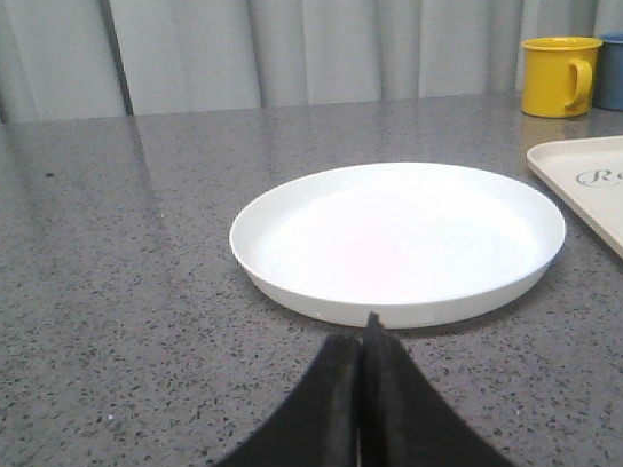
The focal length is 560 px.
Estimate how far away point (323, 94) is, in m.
0.684
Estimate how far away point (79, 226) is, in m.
0.384
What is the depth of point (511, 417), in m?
0.205
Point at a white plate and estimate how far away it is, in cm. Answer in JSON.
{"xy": [397, 239], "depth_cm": 33.7}
